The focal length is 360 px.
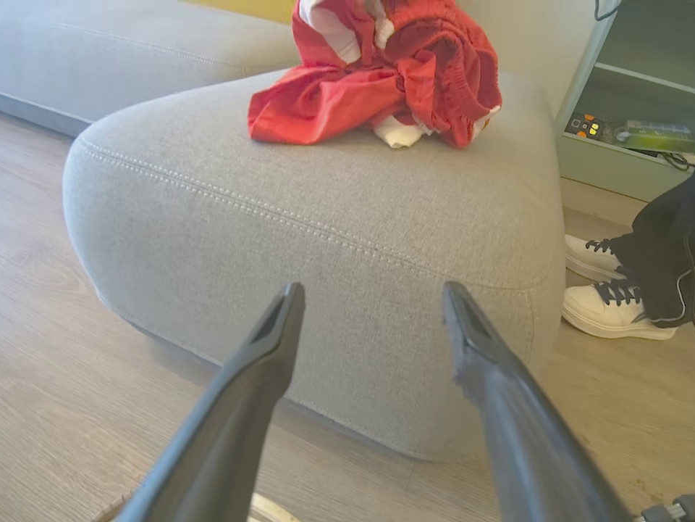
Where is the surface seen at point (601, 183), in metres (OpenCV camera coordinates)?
(1.032, -0.314, 1.325)

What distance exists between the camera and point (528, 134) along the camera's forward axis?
1.639 feet

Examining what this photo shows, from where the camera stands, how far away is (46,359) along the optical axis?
0.57 metres

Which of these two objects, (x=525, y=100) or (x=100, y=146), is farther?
(x=525, y=100)

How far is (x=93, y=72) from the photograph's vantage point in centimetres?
87.0

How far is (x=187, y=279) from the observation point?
375mm

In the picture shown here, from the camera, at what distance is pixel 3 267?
2.299 ft

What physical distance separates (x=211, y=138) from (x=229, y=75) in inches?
18.99

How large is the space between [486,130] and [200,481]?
49.9cm

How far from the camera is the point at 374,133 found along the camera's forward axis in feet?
1.27

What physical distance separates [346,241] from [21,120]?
1.44 m

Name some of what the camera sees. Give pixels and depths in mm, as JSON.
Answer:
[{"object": "pale green shelf", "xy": [647, 108], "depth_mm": 1208}, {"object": "seat", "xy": [320, 217], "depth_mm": 305}]

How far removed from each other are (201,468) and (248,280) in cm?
28.3

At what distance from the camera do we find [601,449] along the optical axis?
0.52 meters

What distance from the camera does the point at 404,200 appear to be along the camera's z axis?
31.1cm

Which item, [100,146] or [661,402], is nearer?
[100,146]

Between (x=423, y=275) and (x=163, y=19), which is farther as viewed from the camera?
(x=163, y=19)

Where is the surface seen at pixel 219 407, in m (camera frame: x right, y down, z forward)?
(-0.024, 0.028, 0.071)
